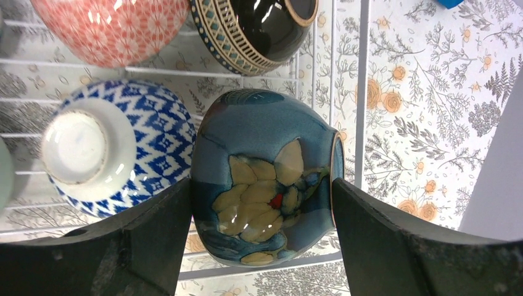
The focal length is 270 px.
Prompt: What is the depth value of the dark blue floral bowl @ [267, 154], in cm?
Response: 13.3 cm

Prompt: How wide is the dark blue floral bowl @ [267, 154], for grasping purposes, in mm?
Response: 78 mm

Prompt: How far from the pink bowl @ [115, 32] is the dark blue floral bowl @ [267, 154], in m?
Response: 0.129 m

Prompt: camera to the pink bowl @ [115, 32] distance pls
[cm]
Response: 16.9 cm

